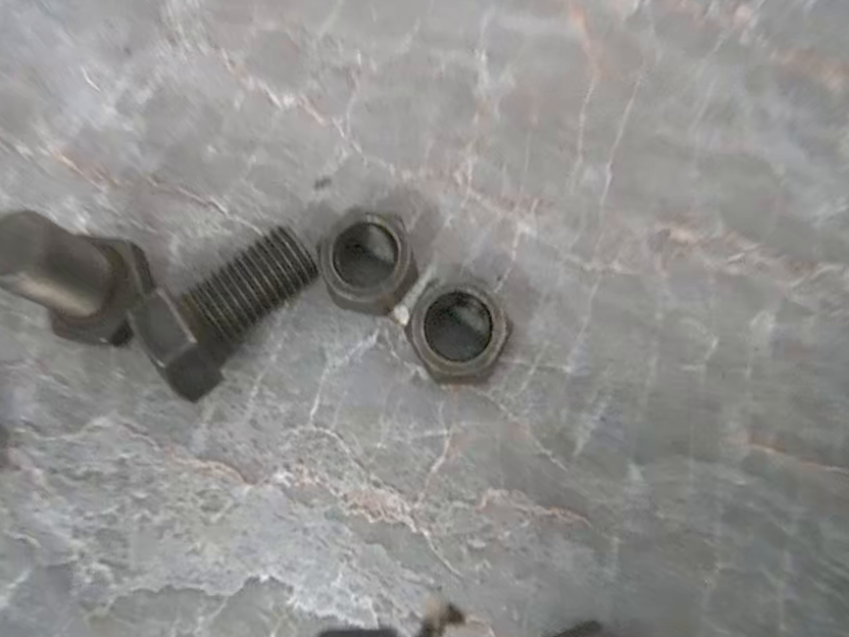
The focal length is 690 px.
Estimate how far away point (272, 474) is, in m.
0.16
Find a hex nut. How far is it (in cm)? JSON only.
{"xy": [461, 328], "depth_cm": 15.5}
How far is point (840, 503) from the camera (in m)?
0.14
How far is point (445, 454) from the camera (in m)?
0.15
